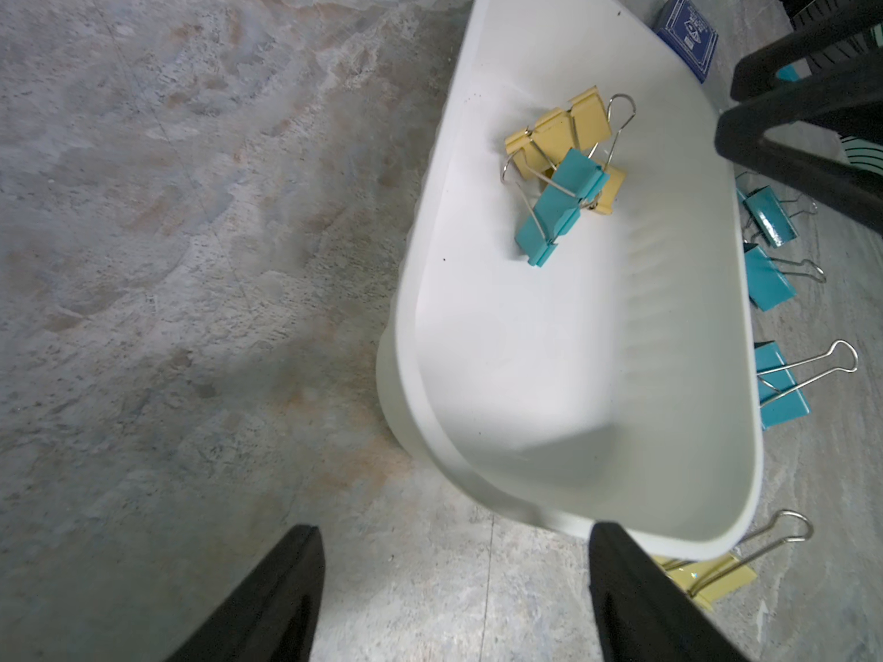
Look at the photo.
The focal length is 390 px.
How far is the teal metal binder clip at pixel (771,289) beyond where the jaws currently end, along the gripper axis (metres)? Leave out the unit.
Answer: 0.23
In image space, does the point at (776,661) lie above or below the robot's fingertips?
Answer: below
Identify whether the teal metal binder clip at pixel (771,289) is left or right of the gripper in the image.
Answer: right
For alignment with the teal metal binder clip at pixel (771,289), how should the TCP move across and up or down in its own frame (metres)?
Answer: 0.26 to the right, 0.03 down
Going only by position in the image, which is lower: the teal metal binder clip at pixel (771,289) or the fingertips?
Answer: the fingertips
